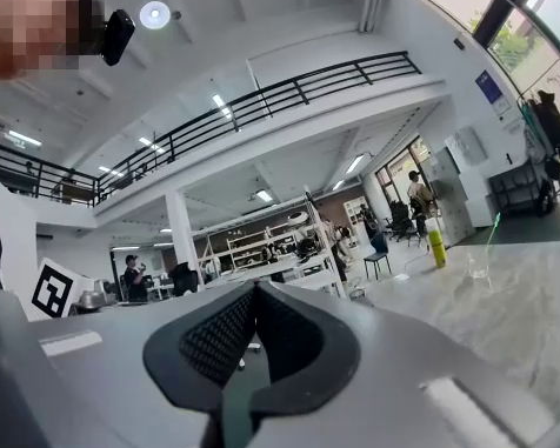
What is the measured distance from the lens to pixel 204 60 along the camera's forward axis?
2711 mm

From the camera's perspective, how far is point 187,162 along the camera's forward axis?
2.410 m

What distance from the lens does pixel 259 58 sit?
2.806 metres

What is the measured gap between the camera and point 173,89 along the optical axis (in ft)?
9.568

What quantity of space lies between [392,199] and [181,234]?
6.155 meters

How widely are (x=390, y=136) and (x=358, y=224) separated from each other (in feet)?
9.164

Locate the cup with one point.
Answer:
(479, 263)

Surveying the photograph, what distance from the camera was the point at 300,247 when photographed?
101.23 inches

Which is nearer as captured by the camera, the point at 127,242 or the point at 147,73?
the point at 147,73

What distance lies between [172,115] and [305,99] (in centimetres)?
452.3

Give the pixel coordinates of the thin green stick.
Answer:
(493, 231)

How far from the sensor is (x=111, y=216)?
107.72 inches

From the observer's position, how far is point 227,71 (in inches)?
131.28

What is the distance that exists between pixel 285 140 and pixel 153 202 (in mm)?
2555

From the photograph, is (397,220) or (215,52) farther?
(397,220)

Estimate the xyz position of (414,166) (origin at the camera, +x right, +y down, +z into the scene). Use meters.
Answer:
(3.845, -1.470, 4.282)

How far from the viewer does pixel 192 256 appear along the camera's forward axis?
8.319ft

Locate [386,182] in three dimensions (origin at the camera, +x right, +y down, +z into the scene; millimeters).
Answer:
(3545, -1252, 5397)

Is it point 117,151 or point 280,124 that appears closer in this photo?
point 280,124
